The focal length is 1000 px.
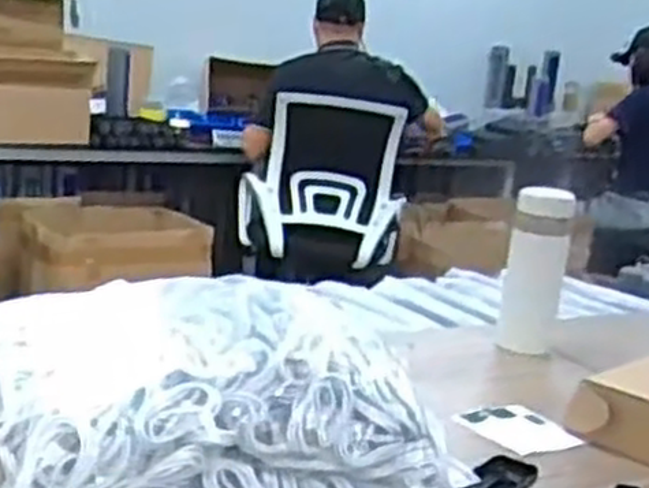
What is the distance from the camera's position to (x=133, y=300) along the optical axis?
3.306 feet

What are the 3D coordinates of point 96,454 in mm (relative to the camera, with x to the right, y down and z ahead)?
(-174, 161, 746)

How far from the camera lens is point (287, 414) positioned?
85.5cm

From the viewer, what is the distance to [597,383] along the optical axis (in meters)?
1.303

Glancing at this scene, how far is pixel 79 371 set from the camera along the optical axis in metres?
0.816

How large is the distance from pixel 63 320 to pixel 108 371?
0.148 m

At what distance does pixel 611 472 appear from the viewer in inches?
45.89

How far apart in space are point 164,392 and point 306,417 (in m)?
0.137

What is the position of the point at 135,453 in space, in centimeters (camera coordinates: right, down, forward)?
(-14.8, 16.4, 77.0)

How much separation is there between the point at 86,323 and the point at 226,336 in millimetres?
135

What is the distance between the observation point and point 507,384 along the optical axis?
1.662 meters

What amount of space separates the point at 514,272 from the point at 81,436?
1155 millimetres

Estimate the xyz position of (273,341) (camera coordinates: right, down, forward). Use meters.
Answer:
(-0.046, 0.089, 0.905)

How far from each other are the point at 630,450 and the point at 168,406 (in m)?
0.732

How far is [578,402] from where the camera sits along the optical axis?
1336 millimetres

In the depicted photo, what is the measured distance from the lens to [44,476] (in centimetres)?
73.7

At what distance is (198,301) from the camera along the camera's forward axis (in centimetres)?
99.7
